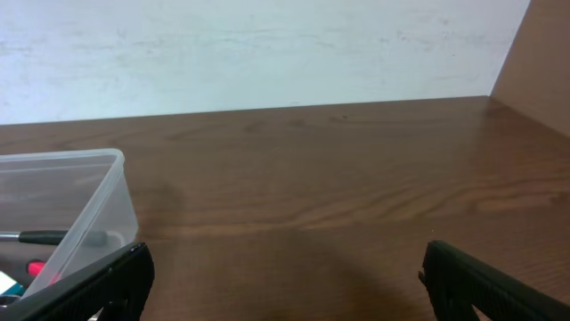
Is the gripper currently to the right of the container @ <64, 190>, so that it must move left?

yes

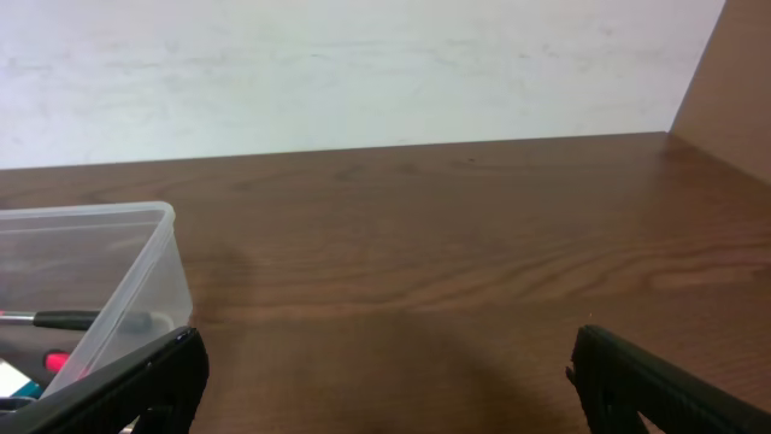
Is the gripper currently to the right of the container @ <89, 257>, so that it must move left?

yes

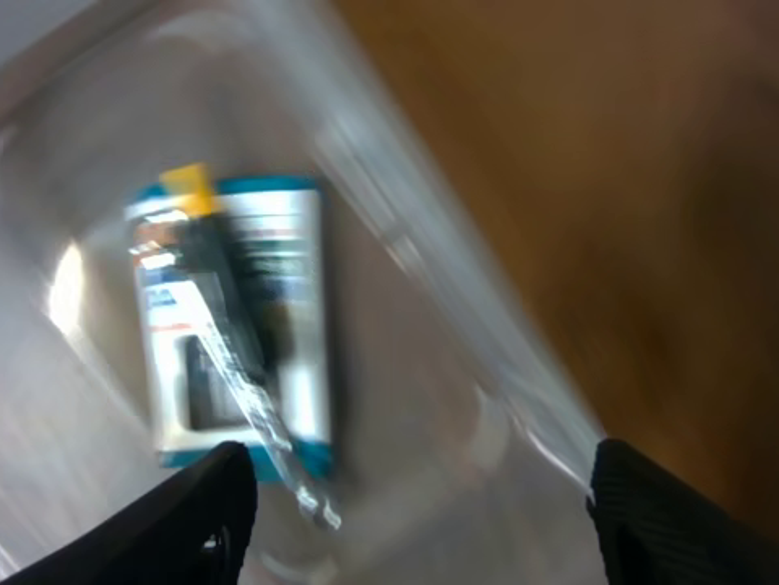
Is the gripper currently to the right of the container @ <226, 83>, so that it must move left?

yes

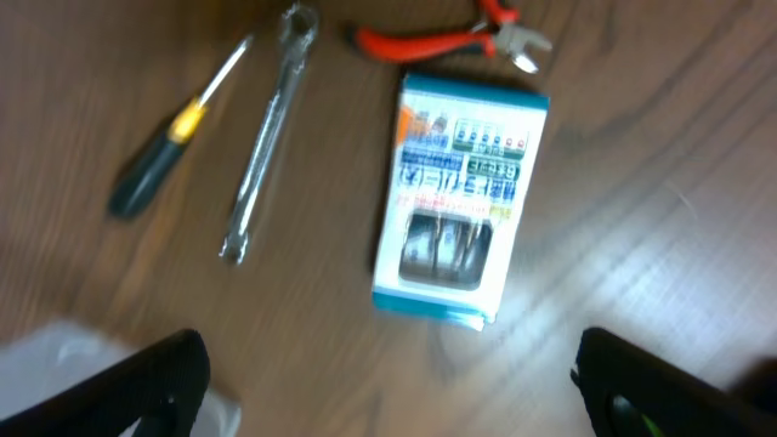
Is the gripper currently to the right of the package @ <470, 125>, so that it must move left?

no

